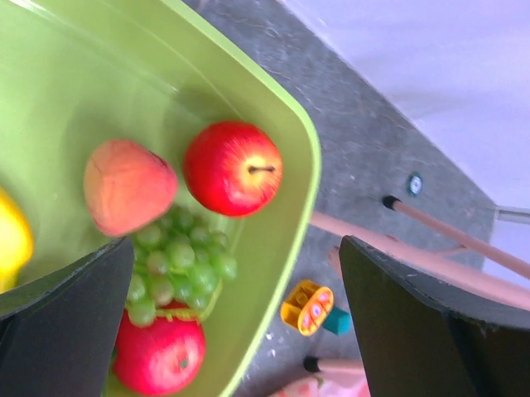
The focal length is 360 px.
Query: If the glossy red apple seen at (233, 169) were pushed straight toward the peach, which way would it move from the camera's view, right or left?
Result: Left
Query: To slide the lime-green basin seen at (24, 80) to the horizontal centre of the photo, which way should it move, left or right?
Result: Right
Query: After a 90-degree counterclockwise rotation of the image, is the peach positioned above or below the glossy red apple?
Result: Below
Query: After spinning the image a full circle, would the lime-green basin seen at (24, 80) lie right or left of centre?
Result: Left
